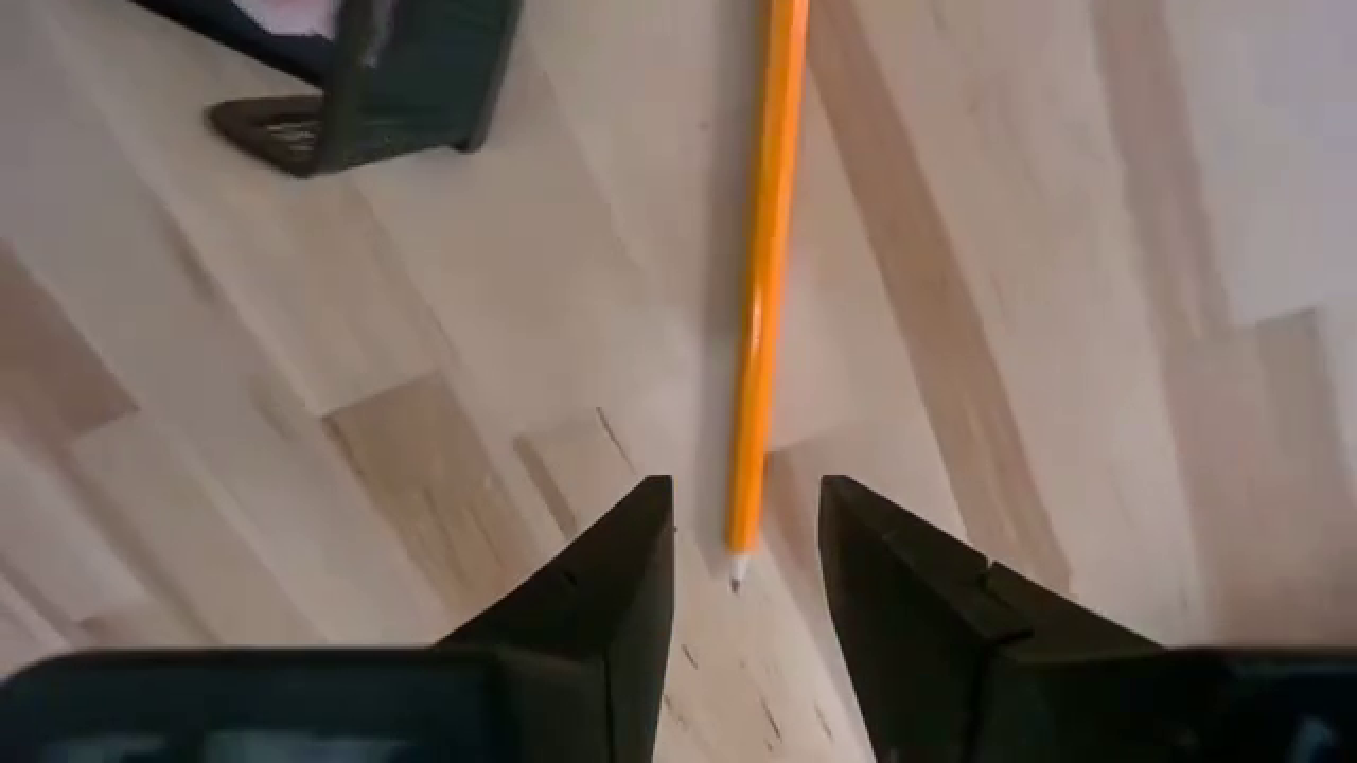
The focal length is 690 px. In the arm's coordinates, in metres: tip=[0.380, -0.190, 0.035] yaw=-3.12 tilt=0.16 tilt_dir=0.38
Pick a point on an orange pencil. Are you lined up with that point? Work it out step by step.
Orange pencil: at (758, 276)
Spot straight below the gripper: (771, 399)
Gap right in the picture ≈ -0.004 m
Gap up in the picture ≈ 0.026 m
Picture right, in the arm's axes = (cos(yaw), sin(yaw)) = (cos(-3.12), sin(-3.12)) = (-1.000, -0.022)
Picture up, in the arm's axes = (-sin(yaw), cos(yaw)) = (0.022, -1.000)
Move = gap right * picture right + gap up * picture up = -0.004 * (-1.000, -0.022) + 0.026 * (0.022, -1.000) = (0.005, -0.026) m
Goal = tip + move = (0.380, -0.190) + (0.005, -0.026) = (0.385, -0.216) m
Length of the move = sqrt(0.005^2 + (-0.026)^2) = 0.026 m
Lined up (within 0.02 m)? 0.026 >= 0.02, so no
